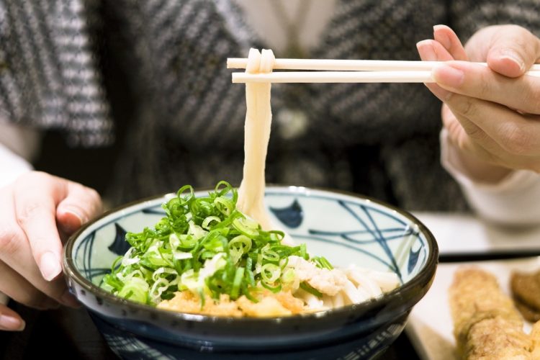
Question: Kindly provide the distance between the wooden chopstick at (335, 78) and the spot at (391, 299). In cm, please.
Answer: 13.1 cm

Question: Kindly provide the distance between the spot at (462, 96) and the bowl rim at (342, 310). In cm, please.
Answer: 14.8 cm

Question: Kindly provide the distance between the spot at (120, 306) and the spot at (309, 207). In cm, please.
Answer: 18.7 cm

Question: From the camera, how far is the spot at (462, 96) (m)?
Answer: 0.430 m

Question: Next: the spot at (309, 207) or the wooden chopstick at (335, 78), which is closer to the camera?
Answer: the wooden chopstick at (335, 78)

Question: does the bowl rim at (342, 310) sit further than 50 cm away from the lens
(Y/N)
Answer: N

